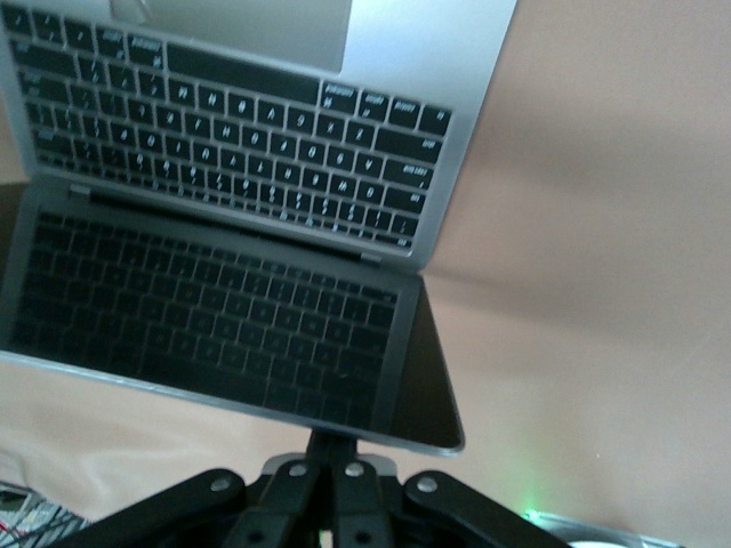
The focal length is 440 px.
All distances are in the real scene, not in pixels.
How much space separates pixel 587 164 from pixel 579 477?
350mm

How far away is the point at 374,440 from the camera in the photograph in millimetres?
174

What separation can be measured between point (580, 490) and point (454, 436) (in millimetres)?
388

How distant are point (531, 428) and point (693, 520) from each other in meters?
0.24

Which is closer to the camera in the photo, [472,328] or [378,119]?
[378,119]

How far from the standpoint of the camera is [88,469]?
0.57 m

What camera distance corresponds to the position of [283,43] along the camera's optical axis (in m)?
0.25

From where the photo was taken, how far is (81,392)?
47.5 cm

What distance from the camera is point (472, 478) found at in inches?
19.20

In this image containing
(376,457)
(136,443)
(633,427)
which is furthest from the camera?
(136,443)

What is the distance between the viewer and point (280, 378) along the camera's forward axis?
230 millimetres

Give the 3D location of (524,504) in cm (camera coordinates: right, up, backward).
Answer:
(18.0, -26.3, -50.4)

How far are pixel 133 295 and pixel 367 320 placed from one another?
14.0cm

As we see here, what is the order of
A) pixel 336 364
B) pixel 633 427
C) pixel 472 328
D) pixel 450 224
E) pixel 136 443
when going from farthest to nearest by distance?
pixel 136 443, pixel 633 427, pixel 472 328, pixel 450 224, pixel 336 364

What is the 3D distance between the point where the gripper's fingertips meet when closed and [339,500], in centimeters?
6.2

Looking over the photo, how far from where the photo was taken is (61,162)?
1.013 ft

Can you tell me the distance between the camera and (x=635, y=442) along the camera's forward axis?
0.42m

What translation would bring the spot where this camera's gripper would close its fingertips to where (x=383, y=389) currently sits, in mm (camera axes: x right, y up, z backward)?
(18, 2, -59)

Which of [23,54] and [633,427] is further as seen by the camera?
[633,427]

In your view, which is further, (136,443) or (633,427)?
(136,443)

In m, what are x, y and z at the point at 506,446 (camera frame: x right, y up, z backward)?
(0.141, -0.175, -0.449)

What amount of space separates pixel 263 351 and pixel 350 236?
112 millimetres

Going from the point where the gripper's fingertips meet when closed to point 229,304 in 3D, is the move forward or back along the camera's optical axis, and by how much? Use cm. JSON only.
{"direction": "forward", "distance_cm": 10.6}

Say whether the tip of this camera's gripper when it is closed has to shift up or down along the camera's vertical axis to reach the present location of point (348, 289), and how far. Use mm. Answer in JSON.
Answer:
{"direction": "up", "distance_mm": 50}

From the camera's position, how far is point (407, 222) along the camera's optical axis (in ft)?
1.01

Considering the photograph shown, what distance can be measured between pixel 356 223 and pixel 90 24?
0.20 m

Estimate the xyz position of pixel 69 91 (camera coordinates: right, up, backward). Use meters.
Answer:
(-0.191, 0.118, -0.280)
